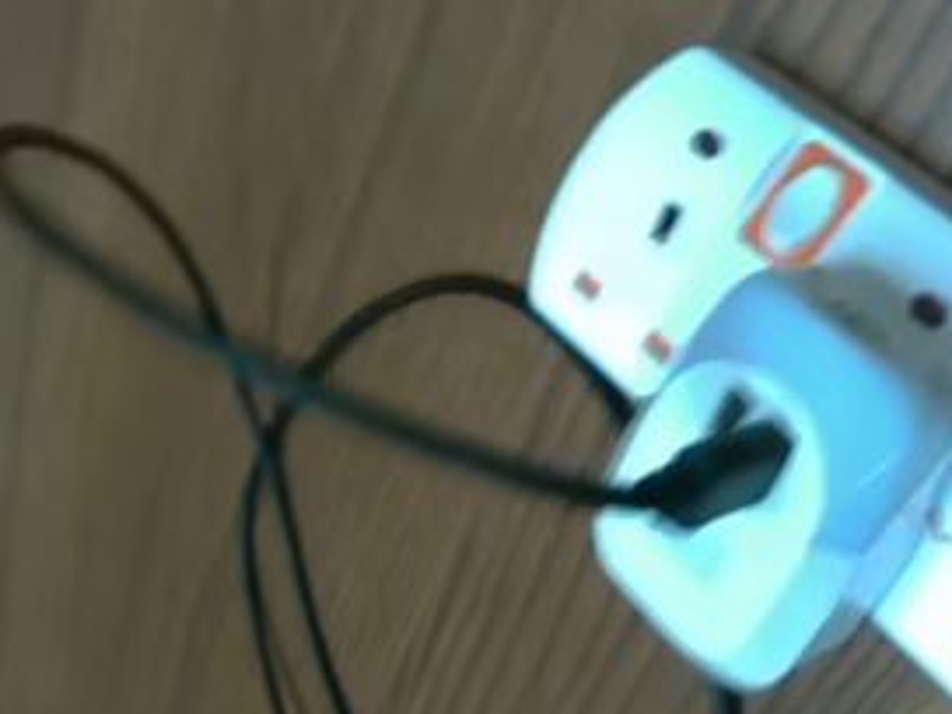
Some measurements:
the plug at (785, 442) real width: 52 mm
measured depth of the plug at (785, 442): 180 mm
